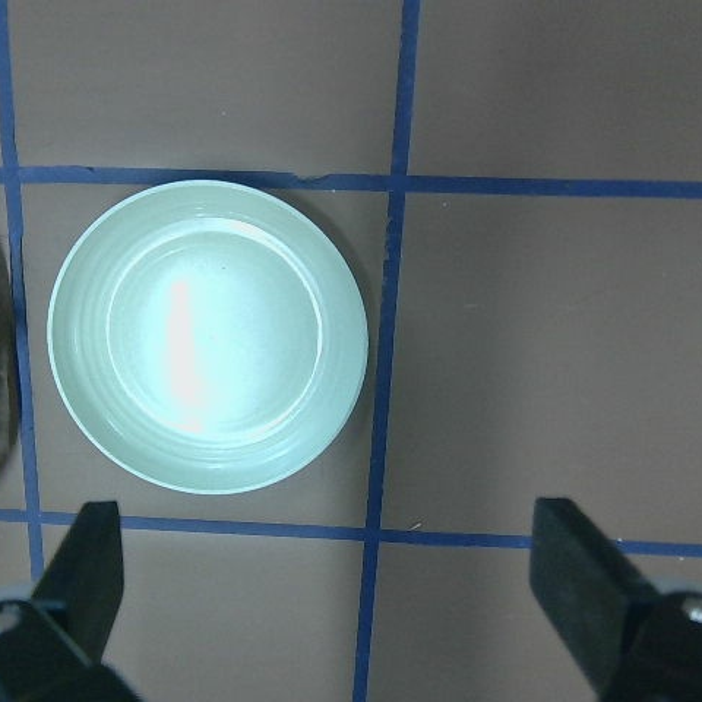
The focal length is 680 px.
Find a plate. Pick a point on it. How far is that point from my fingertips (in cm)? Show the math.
Where the fingertips would meet: at (325, 515), depth ≈ 15.9 cm
Plate: at (208, 337), depth ≈ 43.7 cm
Forward = object depth − fingertip depth = 43.7 − 15.9 = 27.8 cm
Right of the fingertips ≈ -5.5 cm
Down from the fingertips ≈ -4.6 cm
Distance = √(forward² + right² + down²) = √(27.8² + (-5.5)² + (-4.6)²) = 28.7 cm
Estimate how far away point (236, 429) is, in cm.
44.9
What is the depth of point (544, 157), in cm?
40.5
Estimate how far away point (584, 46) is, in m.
0.39
